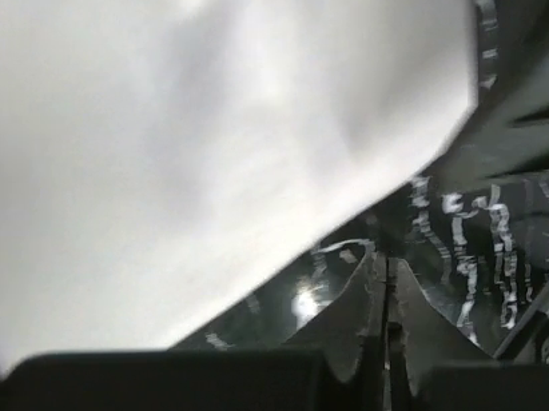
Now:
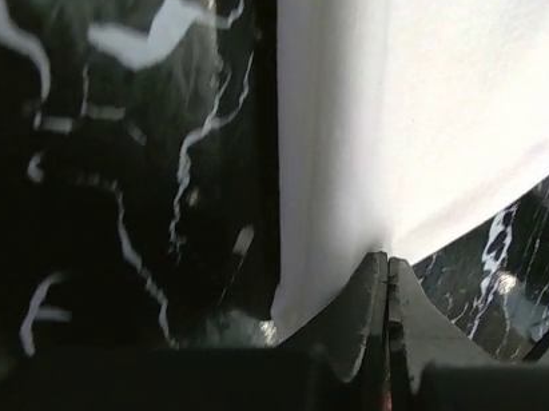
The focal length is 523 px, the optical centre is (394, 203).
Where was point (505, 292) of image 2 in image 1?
hidden
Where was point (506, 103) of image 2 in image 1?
[231, 223]
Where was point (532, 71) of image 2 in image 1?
[247, 192]
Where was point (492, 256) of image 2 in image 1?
hidden
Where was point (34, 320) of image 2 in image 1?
out of view
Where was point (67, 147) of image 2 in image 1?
out of view
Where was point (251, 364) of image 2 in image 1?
on the gripper
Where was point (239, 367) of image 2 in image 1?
on the gripper
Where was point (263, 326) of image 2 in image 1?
out of view
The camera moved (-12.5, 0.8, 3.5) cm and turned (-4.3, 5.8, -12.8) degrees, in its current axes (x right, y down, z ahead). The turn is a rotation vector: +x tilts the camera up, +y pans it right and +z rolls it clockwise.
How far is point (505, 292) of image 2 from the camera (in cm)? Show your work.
Match in image 1: hidden, so can't triangulate
Estimated depth ~ 28.4 cm
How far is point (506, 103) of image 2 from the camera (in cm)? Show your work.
Match in image 1: (231, 223)
Lens distortion: small
Without the rotation = (231, 223) rotated by (4.3, -5.8, 12.8) degrees = (175, 140)
Parallax in x = 175 - 506 = -331 px
Pixels from centre = 175 - 394 = -219 px
Depth = (focal length * move right - pixels from centre * move ahead) / parallax = (523 * (-12.5) - (-219) * 3.5) / (-331) = (-6537.5 - (-766.5)) / (-331) = -5771 / (-331) = 17.4 cm
